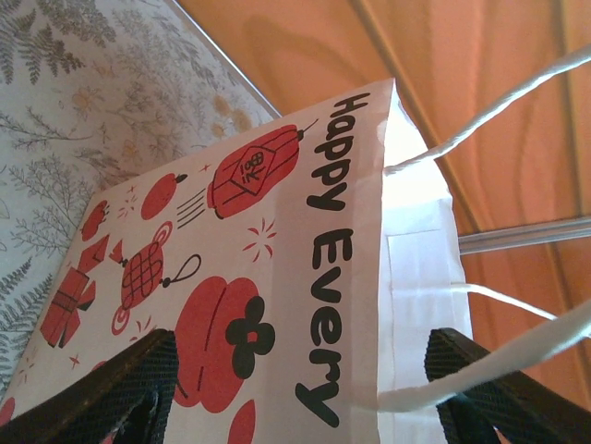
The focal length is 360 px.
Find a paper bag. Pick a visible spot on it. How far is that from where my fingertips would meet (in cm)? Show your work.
Where the fingertips would meet: at (302, 345), depth ≈ 9.6 cm
Paper bag: at (270, 247), depth ≈ 14.8 cm
Ahead = object depth - fingertip depth = 14.8 - 9.6 = 5.2 cm
Right of the fingertips ≈ -1.2 cm
Down from the fingertips ≈ -2.2 cm
Straight-line distance = √(ahead² + right² + down²) = √(5.2² + (-1.2)² + (-2.2)²) = 5.8 cm
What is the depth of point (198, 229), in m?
0.182
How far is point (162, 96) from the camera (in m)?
0.393
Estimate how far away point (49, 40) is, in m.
0.305
